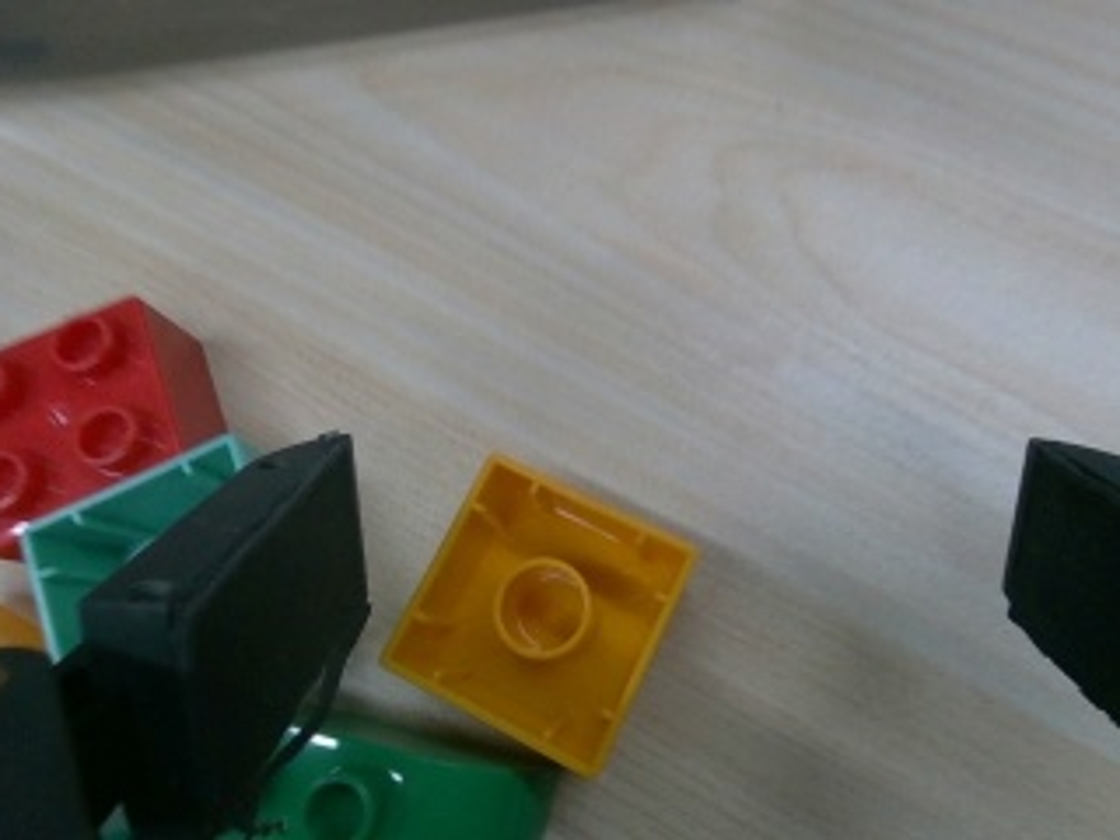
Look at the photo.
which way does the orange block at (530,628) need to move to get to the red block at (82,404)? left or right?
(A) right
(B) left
(B) left

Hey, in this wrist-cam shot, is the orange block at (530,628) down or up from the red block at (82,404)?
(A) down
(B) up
(A) down

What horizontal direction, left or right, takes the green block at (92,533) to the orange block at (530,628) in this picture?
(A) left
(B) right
(B) right

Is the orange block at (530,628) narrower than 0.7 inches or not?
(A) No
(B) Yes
(A) No

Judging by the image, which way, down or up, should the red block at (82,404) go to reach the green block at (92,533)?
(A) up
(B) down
(B) down

